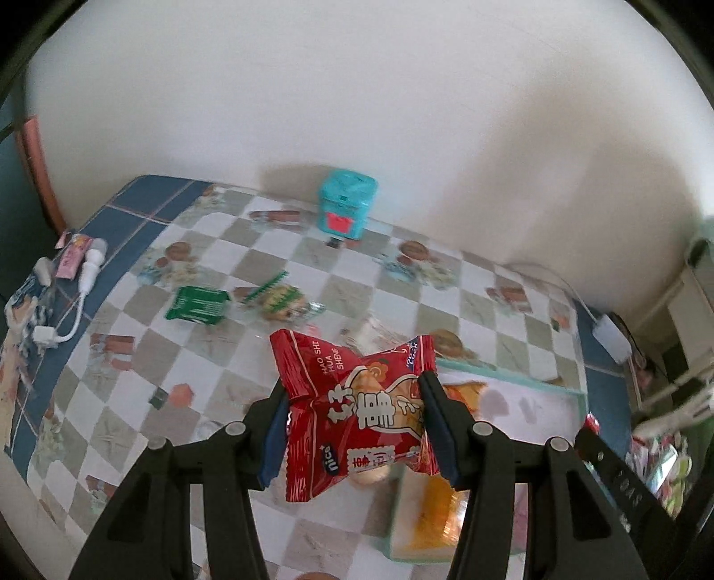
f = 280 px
the surface at (570, 257) distance from the surface at (461, 405) (millimetres): 525
lens-to-surface at (578, 378) distance (millimetres): 355
farther object (the surface at (467, 370) | the surface at (518, 275)): surface at (518, 275)
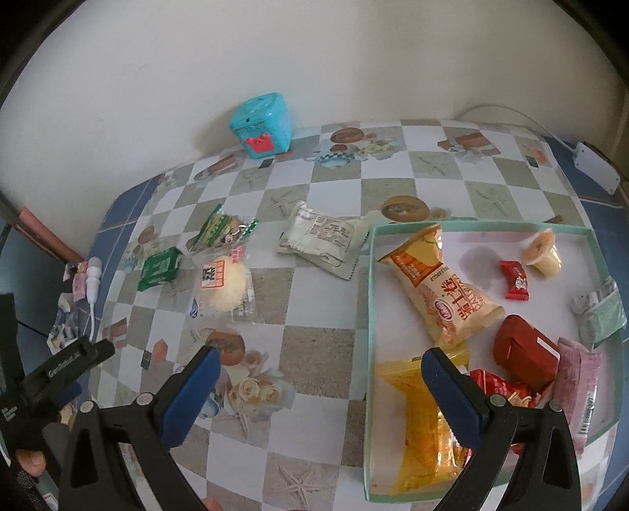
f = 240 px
the surface at (460, 173) distance from the surface at (142, 386) (millimetres): 501
lens-to-surface at (366, 361) distance (millimetres): 194
farther object (the surface at (449, 271) | the surface at (331, 258)): surface at (331, 258)
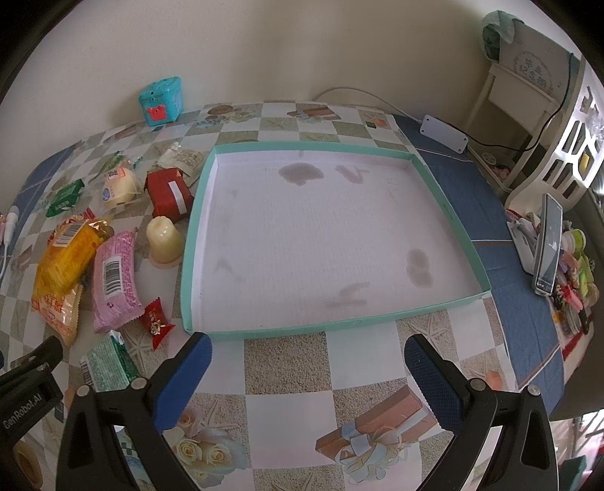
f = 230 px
the surface at (481, 399) distance from the surface at (253, 76) (millimetres): 569
lens-to-surface at (481, 399) distance (millimetres): 51
farther object (the surface at (306, 368) | the surface at (309, 280)): surface at (309, 280)
